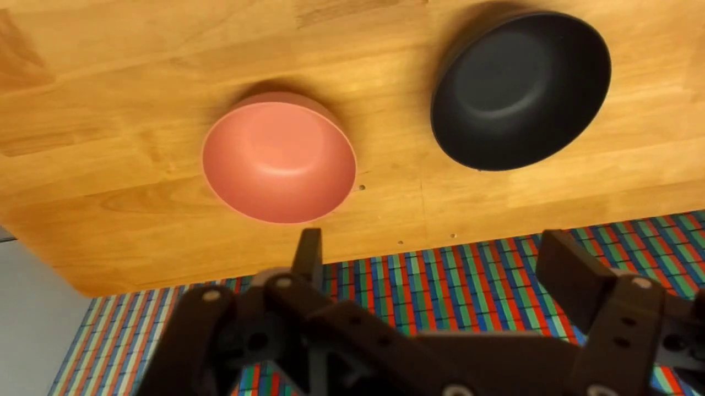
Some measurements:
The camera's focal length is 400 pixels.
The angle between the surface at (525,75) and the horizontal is 2 deg.
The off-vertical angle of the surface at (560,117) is 28 deg.
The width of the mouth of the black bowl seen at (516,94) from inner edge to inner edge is 6 in.
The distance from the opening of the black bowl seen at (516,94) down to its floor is 2 in.
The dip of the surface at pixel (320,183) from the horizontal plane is 62 deg.
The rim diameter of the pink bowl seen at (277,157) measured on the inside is 6 in.
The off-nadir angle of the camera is 43 deg.
